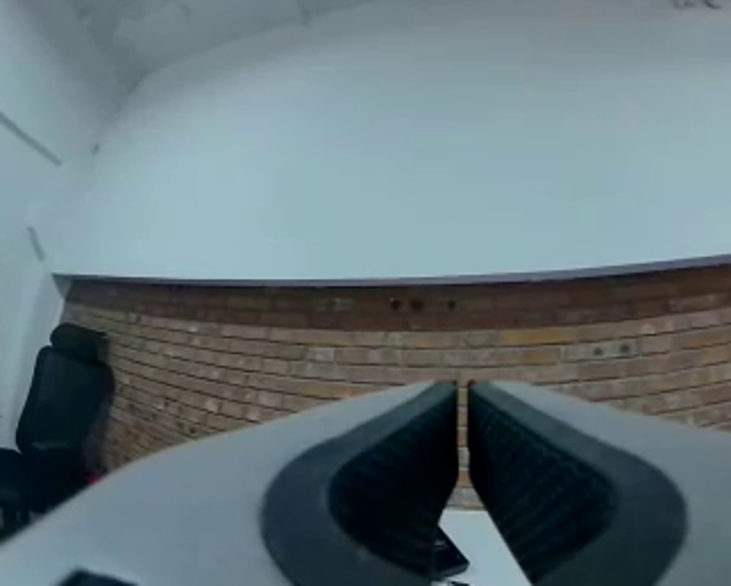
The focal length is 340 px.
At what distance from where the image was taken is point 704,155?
0.694m

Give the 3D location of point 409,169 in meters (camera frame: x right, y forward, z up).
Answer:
(0.143, 1.127, 0.426)

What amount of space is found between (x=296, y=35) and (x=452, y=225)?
1.626 meters

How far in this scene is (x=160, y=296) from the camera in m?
1.654

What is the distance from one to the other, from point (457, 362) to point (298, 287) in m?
0.652

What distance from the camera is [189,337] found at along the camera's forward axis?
1.506 m

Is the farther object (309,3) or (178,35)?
(178,35)

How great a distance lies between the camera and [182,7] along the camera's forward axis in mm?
1745

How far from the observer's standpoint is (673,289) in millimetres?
798

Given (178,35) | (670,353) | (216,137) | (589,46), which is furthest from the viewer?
(178,35)

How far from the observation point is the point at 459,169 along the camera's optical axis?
105.0 cm

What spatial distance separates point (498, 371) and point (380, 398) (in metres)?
0.985

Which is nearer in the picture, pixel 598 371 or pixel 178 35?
pixel 598 371

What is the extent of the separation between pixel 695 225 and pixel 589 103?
22.82 inches

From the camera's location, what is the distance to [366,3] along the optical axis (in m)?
1.554

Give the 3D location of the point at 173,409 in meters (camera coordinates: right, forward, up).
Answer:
(-0.804, 1.438, -0.504)

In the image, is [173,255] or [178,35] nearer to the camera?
[173,255]

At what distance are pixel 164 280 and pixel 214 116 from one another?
90.1 centimetres

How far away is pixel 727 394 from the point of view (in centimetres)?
66.6

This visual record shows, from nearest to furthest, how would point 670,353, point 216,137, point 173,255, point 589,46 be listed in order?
point 670,353
point 589,46
point 173,255
point 216,137

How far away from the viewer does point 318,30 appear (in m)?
1.621

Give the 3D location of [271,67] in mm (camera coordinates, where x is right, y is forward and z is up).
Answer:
(-588, 1661, 1205)

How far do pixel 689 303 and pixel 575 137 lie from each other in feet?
2.193
